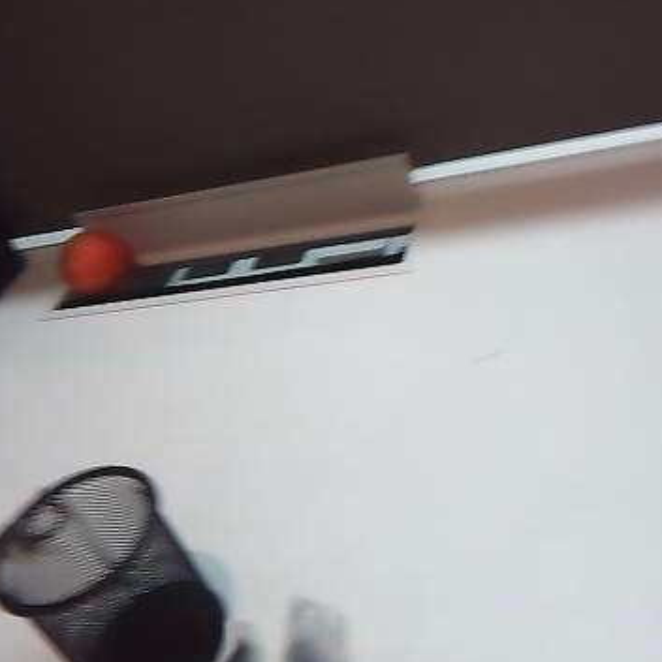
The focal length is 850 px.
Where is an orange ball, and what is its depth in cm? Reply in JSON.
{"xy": [94, 260], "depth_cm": 83.8}
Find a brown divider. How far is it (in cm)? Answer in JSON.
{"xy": [365, 23], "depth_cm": 72.2}
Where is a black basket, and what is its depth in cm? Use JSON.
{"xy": [102, 591], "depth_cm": 39.8}
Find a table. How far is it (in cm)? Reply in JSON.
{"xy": [627, 439], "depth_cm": 49.2}
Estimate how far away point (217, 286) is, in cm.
79.3
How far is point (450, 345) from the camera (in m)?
0.613
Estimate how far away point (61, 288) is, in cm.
89.4
